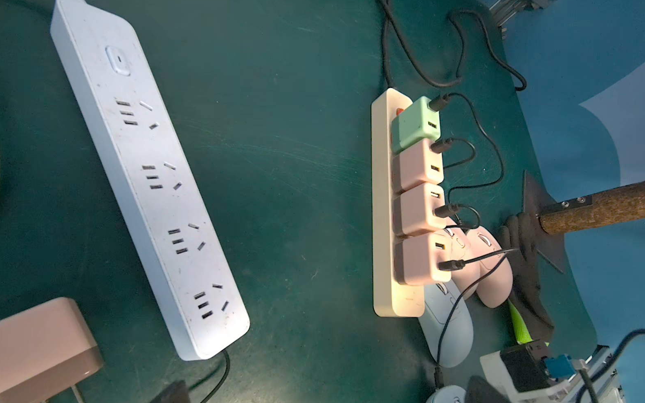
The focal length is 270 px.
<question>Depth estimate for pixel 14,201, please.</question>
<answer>About 0.169 m</answer>
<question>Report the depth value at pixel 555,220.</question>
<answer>About 0.470 m</answer>
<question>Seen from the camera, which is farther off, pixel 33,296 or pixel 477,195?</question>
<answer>Pixel 477,195</answer>
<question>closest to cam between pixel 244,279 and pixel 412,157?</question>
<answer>Pixel 244,279</answer>
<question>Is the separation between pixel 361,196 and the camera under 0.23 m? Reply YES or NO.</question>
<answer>NO</answer>
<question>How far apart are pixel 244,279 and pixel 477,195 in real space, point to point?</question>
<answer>About 0.367 m</answer>
